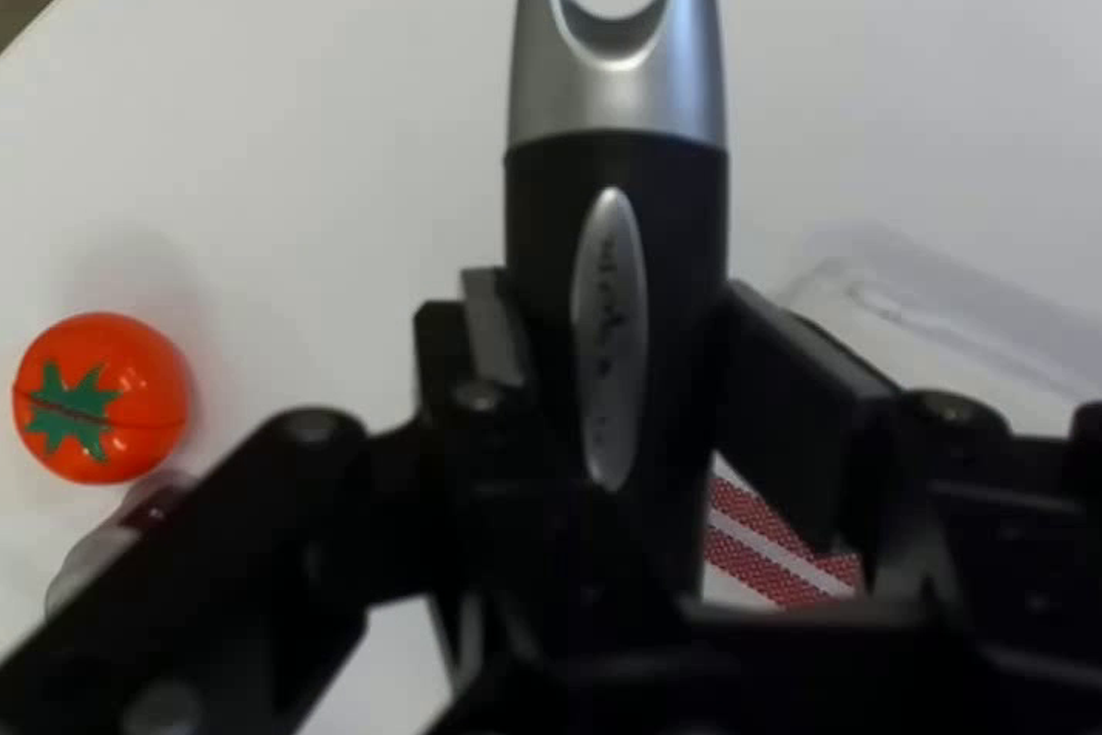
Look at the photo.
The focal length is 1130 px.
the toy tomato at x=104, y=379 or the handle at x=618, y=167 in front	The handle.
